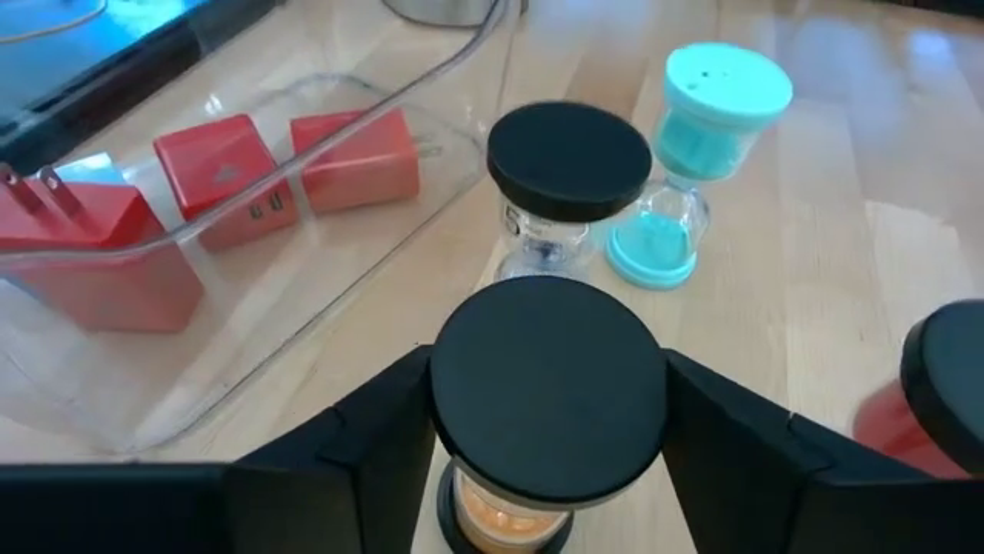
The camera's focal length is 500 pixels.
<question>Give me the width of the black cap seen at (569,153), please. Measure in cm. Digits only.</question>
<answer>4.5</answer>
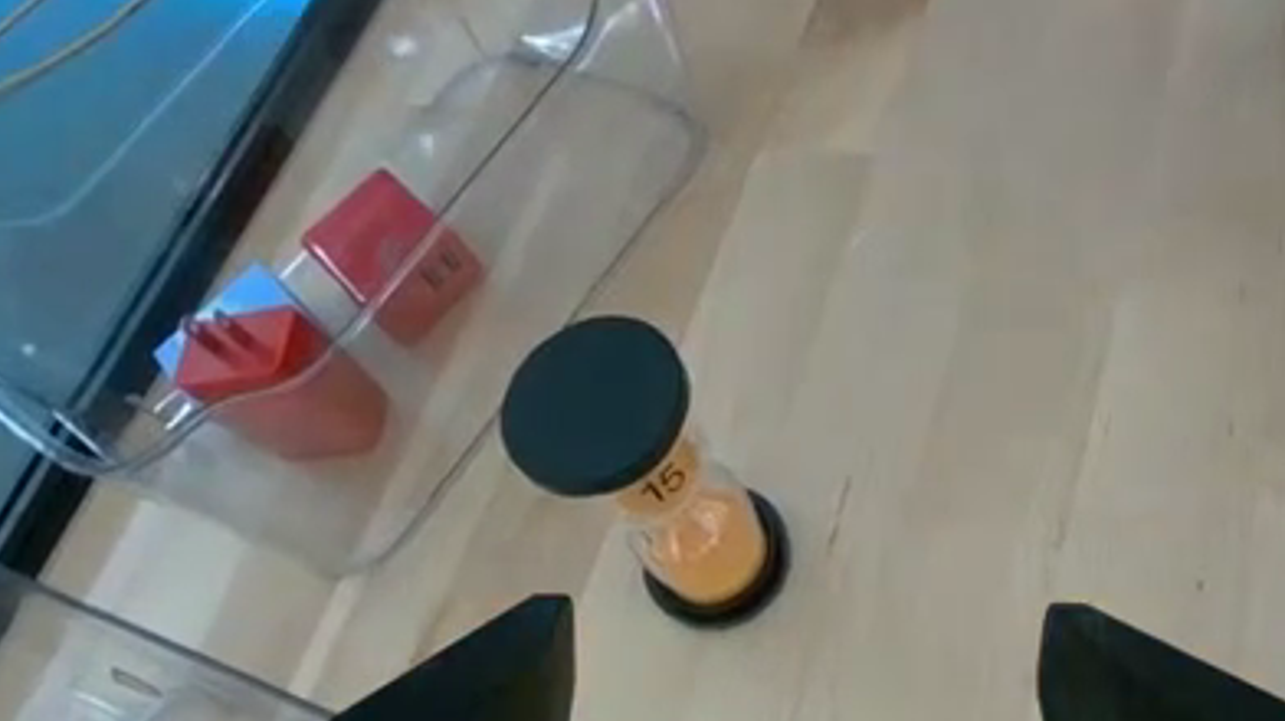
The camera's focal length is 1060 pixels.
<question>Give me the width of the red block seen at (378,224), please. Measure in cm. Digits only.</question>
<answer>4.3</answer>
